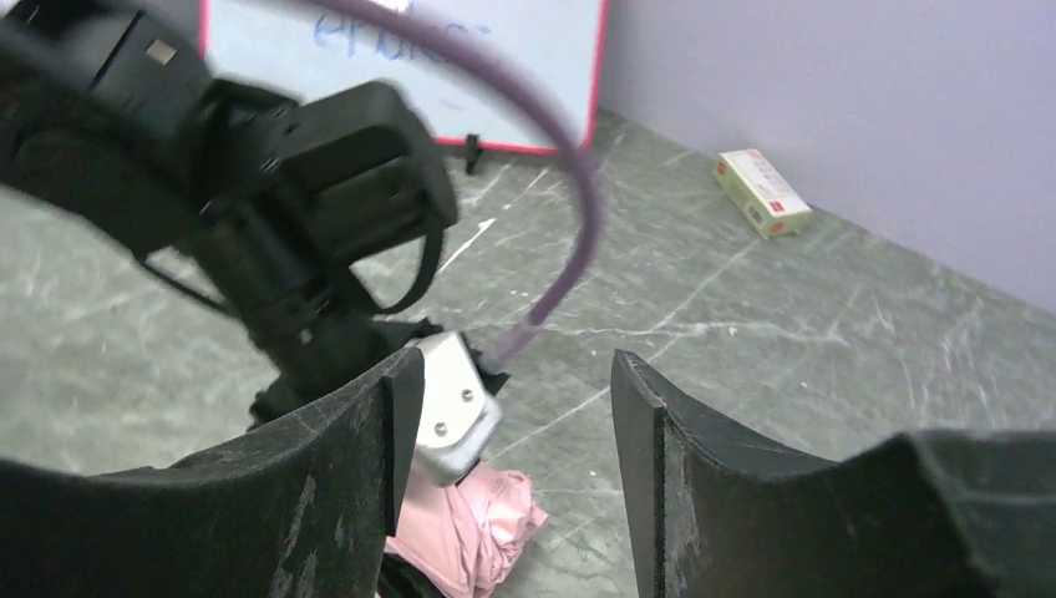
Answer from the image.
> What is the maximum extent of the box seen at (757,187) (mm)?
122
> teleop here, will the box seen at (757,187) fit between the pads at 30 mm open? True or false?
false
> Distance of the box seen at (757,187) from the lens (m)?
0.605
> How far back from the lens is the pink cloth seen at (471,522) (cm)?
31.1
